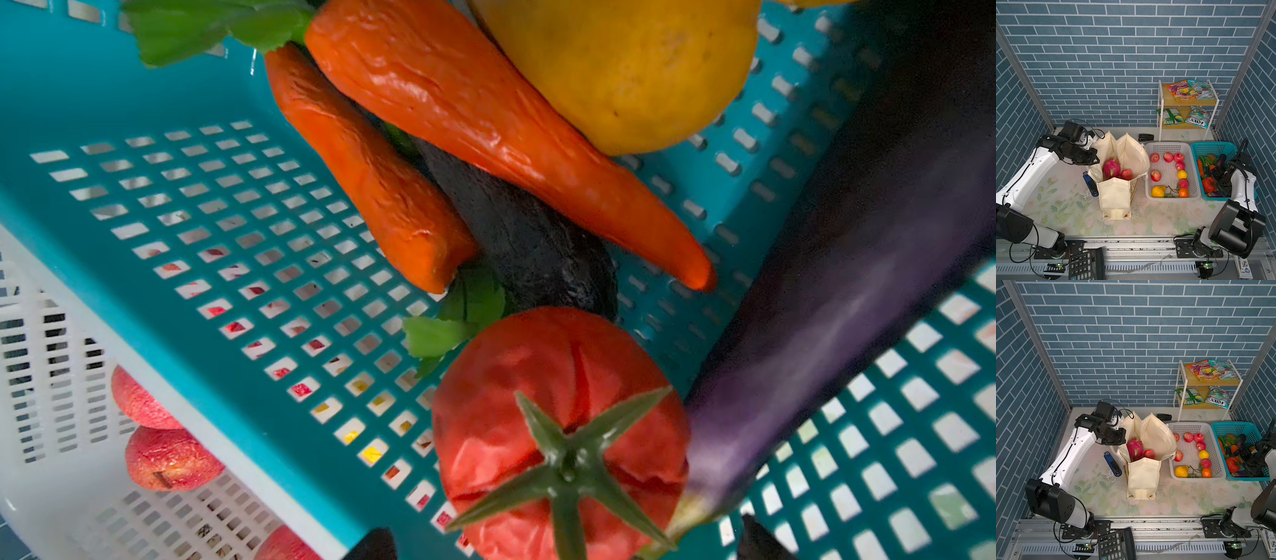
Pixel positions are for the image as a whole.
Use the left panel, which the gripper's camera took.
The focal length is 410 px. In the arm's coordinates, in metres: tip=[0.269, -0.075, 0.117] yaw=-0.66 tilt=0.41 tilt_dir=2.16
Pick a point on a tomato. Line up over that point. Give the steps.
Tomato: pixel (558, 437)
Where the gripper would land: (562, 525)
Offset right in the picture ≈ -0.003 m
Offset up in the picture ≈ 0.019 m
Picture right, in the arm's axes = (cos(yaw), sin(yaw)) = (cos(-0.66), sin(-0.66)) = (0.790, -0.613)
Picture up, in the arm's axes = (-sin(yaw), cos(yaw)) = (0.613, 0.790)
Move = offset right × picture right + offset up × picture up = -0.003 × (0.790, -0.613) + 0.019 × (0.613, 0.790) = (0.009, 0.017) m
Goal = tip + move = (0.269, -0.075) + (0.009, 0.017) = (0.278, -0.058) m
Distance to move = √(0.009² + 0.017²) = 0.019 m
Lined up before the move (within 0.02 m)? 0.019 < 0.02, so yes
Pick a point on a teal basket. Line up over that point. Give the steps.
Teal basket: pixel (159, 263)
Where the gripper would land: (562, 525)
Offset right in the picture ≈ -0.155 m
Offset up in the picture ≈ 0.047 m
Picture right, in the arm's axes = (cos(yaw), sin(yaw)) = (cos(-0.66), sin(-0.66)) = (0.790, -0.613)
Picture up, in the arm's axes = (-sin(yaw), cos(yaw)) = (0.613, 0.790)
Move = offset right × picture right + offset up × picture up = -0.155 × (0.790, -0.613) + 0.047 × (0.613, 0.790) = (-0.094, 0.132) m
Goal = tip + move = (0.269, -0.075) + (-0.094, 0.132) = (0.175, 0.057) m
Distance to move = √((-0.094)² + 0.132²) = 0.162 m
Lined up before the move (within 0.02 m)? 0.162 ≥ 0.02, so no
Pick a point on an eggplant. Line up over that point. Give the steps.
Eggplant: pixel (877, 263)
Where the gripper would land: (562, 525)
Offset right in the picture ≈ 0.066 m
Offset up in the picture ≈ 0.057 m
Picture right, in the arm's axes = (cos(yaw), sin(yaw)) = (cos(-0.66), sin(-0.66)) = (0.790, -0.613)
Picture up, in the arm's axes = (-sin(yaw), cos(yaw)) = (0.613, 0.790)
Move = offset right × picture right + offset up × picture up = 0.066 × (0.790, -0.613) + 0.057 × (0.613, 0.790) = (0.087, 0.005) m
Goal = tip + move = (0.269, -0.075) + (0.087, 0.005) = (0.356, -0.070) m
Distance to move = √(0.087² + 0.005²) = 0.087 m
Lined up before the move (within 0.02 m)? 0.087 ≥ 0.02, so no
